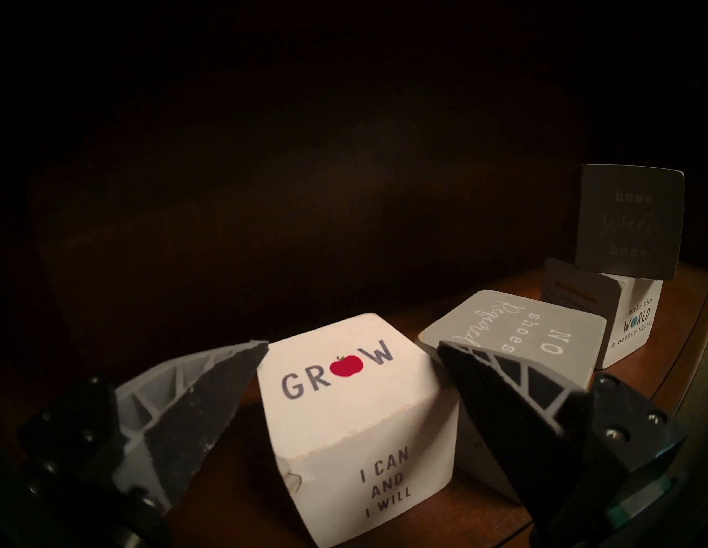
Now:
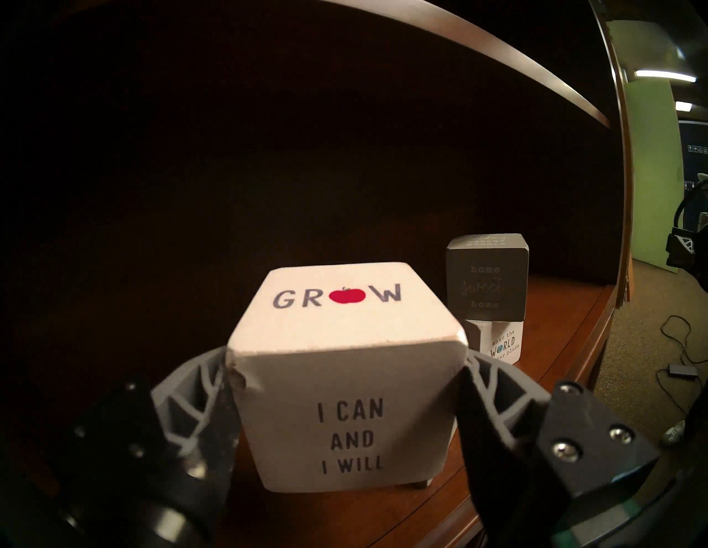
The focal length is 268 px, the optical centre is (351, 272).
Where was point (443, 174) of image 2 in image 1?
[551, 115]
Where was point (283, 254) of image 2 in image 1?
[352, 185]
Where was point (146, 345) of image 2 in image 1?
[189, 274]
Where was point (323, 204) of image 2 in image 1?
[405, 127]
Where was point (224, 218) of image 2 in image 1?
[287, 133]
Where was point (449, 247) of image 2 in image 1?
[587, 168]
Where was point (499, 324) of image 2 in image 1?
[643, 282]
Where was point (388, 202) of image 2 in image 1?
[486, 136]
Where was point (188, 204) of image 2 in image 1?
[246, 113]
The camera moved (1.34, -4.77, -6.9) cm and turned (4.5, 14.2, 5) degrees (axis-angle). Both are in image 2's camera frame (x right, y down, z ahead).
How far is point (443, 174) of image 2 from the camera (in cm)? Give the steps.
Match in image 1: (551, 115)
Lens distortion: too large to triangulate
Estimated depth ≈ 52.1 cm
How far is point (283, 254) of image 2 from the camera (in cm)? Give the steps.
Match in image 1: (352, 185)
Lens distortion: small
With the camera's turn undone = (352, 185) rotated by (-4.5, -14.2, -5) degrees = (278, 208)
Parallax in y = 208 - 254 = -46 px
Pixels from centre = 208 - 272 = -64 px
Depth = (focal length × move down - pixels from centre × move ahead) / parallax = (268 × (-4.77) - (-64) × (-6.9)) / (-46) = (-1278.36 - 441.6) / (-46) = -1719.96 / (-46) = 37.4 cm
